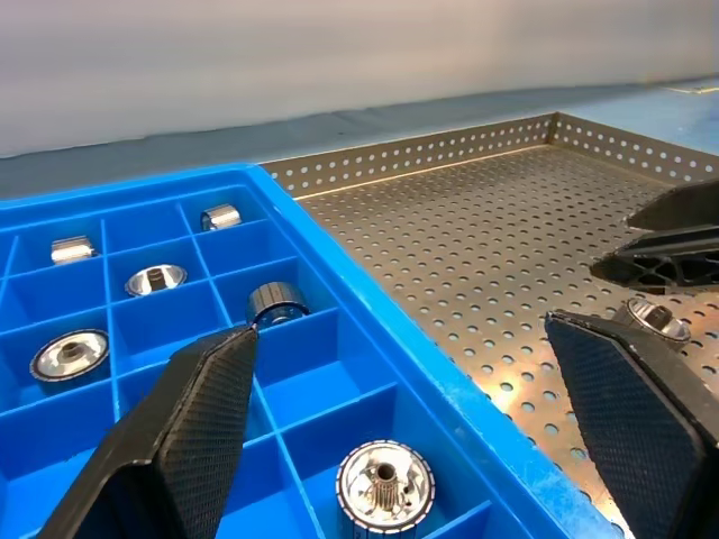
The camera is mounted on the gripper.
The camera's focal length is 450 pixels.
(1) i need the depth for the point at (379, 158)
I need it in metres.
Solution: 0.486 m
(2) i need the depth for the point at (438, 162)
I need it in metres.
Solution: 0.520 m
(3) i need the depth for the point at (265, 483)
I need it in metres.
Solution: 0.172 m
(4) i need the depth for the point at (471, 155)
I need it in metres.
Solution: 0.541 m
(5) i need the depth for the point at (620, 200)
I need it in metres.
Solution: 0.426 m
(6) i need the depth for the point at (302, 130)
I need it in metres.
Solution: 0.650 m
(7) Estimate how far from the lens the point at (478, 501) is. I need it in metres.
Solution: 0.144 m
